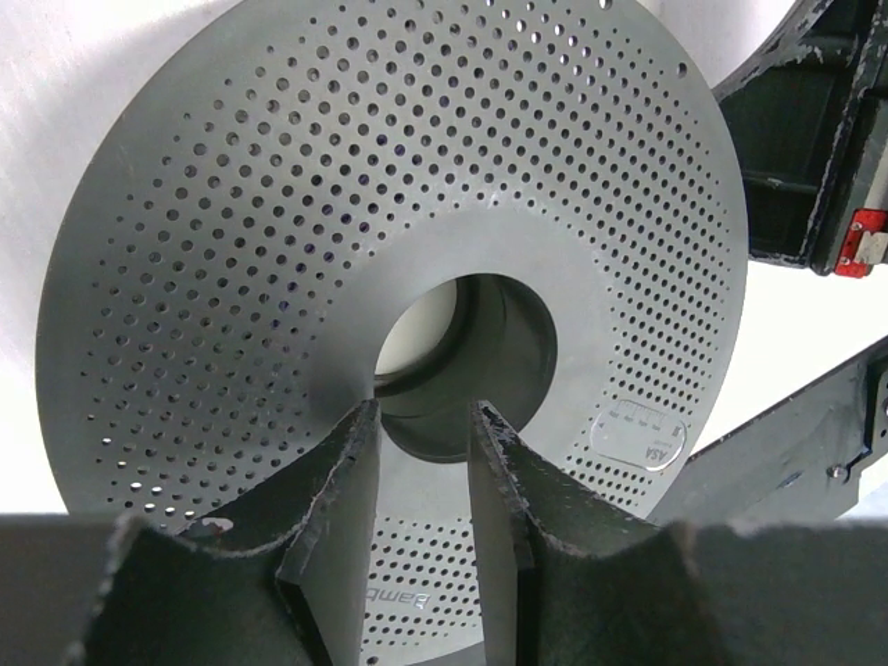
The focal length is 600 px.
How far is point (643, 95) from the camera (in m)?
0.156
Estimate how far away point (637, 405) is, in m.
0.190
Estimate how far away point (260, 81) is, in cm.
12.2
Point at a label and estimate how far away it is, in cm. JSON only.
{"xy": [638, 436], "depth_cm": 19.3}
